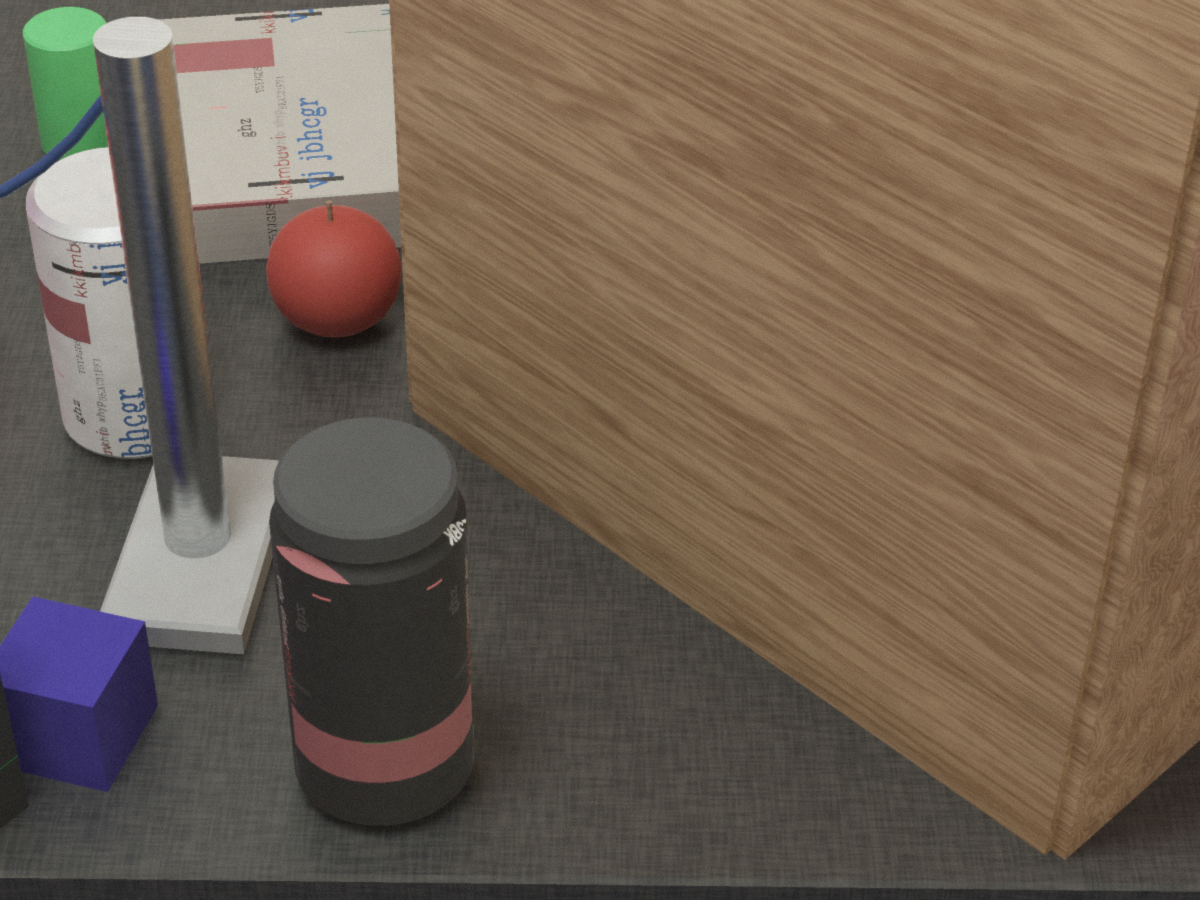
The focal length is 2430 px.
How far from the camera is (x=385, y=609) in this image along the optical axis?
818 millimetres

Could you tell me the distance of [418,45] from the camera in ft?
3.093

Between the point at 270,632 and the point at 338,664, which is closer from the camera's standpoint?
the point at 338,664

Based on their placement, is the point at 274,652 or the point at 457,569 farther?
the point at 274,652

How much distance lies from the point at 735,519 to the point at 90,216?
286mm

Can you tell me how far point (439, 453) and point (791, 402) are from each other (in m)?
0.133

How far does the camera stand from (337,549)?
80.3 centimetres

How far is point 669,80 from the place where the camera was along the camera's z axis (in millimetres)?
842

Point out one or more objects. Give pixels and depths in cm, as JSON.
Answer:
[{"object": "block", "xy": [76, 691], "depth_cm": 88.3}]

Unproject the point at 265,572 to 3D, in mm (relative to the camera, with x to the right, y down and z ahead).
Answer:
(-136, 50, 990)

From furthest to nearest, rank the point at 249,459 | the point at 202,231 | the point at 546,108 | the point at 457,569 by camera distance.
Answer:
the point at 202,231 > the point at 249,459 > the point at 546,108 > the point at 457,569

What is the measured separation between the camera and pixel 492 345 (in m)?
1.004

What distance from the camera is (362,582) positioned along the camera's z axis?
0.809m

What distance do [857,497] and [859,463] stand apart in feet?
0.052

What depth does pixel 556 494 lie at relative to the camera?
1021 mm

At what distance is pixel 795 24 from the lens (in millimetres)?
783

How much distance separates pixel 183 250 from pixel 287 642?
151mm

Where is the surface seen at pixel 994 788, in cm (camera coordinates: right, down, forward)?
(14.5, 12.4, 89.3)
